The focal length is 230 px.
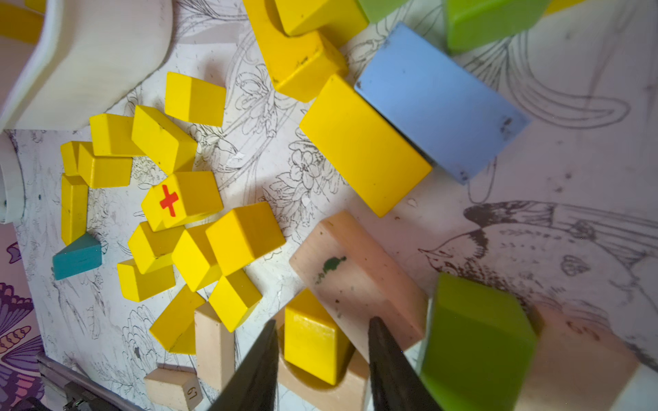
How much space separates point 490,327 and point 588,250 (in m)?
0.050

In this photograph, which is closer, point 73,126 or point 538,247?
point 538,247

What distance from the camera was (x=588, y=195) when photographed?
0.084 metres

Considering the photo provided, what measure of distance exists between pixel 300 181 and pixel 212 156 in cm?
7.9

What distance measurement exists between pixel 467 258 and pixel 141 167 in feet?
0.889

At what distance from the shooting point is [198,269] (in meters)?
0.149

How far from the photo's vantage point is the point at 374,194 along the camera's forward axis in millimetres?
105

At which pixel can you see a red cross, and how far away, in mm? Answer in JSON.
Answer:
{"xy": [169, 201], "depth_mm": 155}

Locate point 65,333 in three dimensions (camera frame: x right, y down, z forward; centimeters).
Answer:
(-44.9, 21.5, 40.4)

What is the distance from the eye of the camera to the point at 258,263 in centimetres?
16.5

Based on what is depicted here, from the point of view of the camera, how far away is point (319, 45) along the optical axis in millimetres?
94

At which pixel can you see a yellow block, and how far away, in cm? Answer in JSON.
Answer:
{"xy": [313, 341], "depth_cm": 11.3}

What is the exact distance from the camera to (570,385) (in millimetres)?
82

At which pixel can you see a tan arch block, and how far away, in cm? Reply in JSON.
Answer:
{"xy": [321, 391], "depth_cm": 11.5}

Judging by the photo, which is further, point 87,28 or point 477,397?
point 87,28

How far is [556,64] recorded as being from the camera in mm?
84

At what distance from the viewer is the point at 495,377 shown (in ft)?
0.253

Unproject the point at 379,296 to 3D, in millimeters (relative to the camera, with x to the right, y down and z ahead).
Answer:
(23, 36, 95)

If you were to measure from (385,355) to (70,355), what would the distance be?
608 mm

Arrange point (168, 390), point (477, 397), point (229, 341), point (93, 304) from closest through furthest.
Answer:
point (477, 397) → point (229, 341) → point (168, 390) → point (93, 304)
